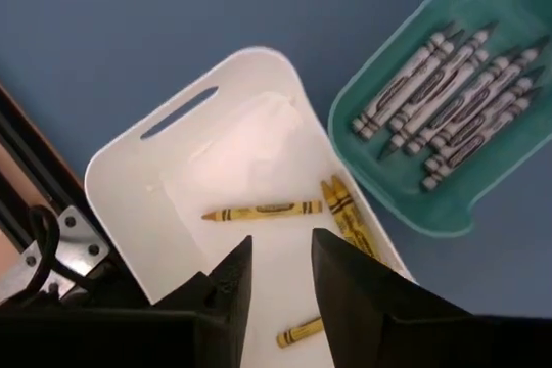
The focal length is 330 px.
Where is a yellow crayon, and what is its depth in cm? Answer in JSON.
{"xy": [271, 211], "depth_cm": 25.0}
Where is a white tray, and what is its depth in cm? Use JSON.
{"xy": [243, 153], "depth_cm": 24.9}
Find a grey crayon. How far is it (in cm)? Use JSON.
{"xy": [520, 105], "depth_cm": 20.7}
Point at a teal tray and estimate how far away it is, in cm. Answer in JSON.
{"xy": [434, 211], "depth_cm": 20.4}
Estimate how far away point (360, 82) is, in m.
0.201
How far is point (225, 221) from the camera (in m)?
0.258
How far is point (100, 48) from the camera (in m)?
0.259
